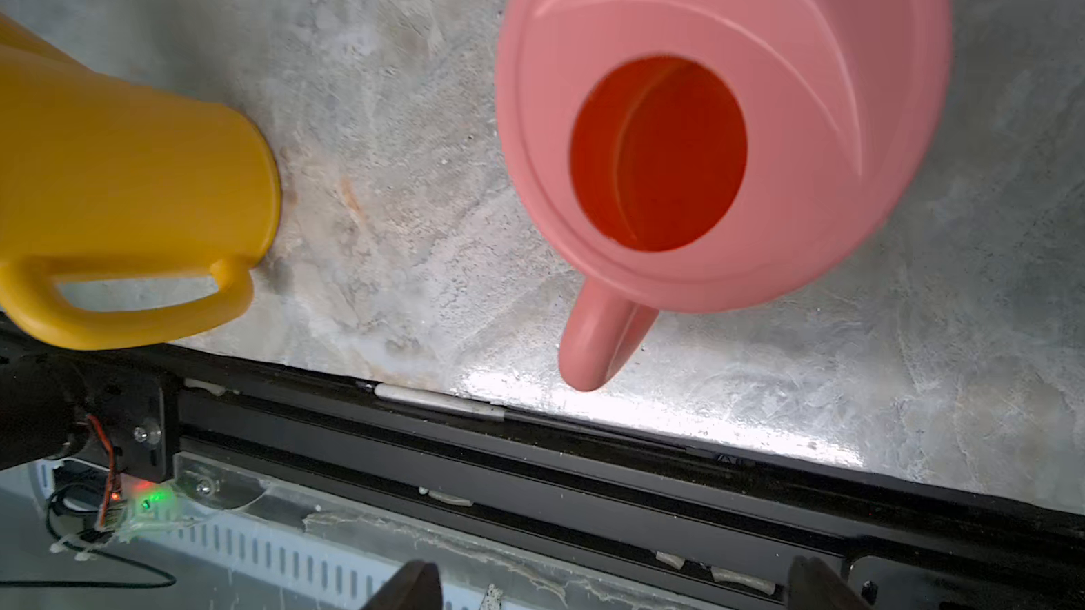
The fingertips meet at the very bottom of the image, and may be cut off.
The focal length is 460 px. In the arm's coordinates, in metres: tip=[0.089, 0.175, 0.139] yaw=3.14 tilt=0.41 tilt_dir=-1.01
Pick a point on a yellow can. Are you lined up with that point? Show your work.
Yellow can: at (98, 178)
Where the gripper would land: (666, 398)
Error right in the picture ≈ -0.229 m
Error up in the picture ≈ 0.093 m
Picture right, in the arm's axes = (cos(yaw), sin(yaw)) = (cos(3.14), sin(3.14)) = (-1.000, 0.002)
Picture up, in the arm's axes = (-sin(yaw), cos(yaw)) = (-0.002, -1.000)
Move = error right × picture right + error up × picture up = -0.229 × (-1.000, 0.002) + 0.093 × (-0.002, -1.000) = (0.229, -0.093) m
Goal = tip + move = (0.089, 0.175) + (0.229, -0.093) = (0.318, 0.082) m
Length of the move = √(0.229² + (-0.093)²) = 0.247 m
Lined up (within 0.02 m)? 0.247 ≥ 0.02, so no
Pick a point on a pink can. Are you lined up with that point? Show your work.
Pink can: at (724, 52)
Where the gripper would land: (666, 398)
Error right in the picture ≈ 0.022 m
Error up in the picture ≈ 0.101 m
Picture right, in the arm's axes = (cos(yaw), sin(yaw)) = (cos(3.14), sin(3.14)) = (-1.000, 0.002)
Picture up, in the arm's axes = (-sin(yaw), cos(yaw)) = (-0.002, -1.000)
Move = error right × picture right + error up × picture up = 0.022 × (-1.000, 0.002) + 0.101 × (-0.002, -1.000) = (-0.022, -0.101) m
Goal = tip + move = (0.089, 0.175) + (-0.022, -0.101) = (0.067, 0.074) m
Length of the move = √((-0.022)² + (-0.101)²) = 0.103 m
Lined up (within 0.02 m)? 0.103 ≥ 0.02, so no
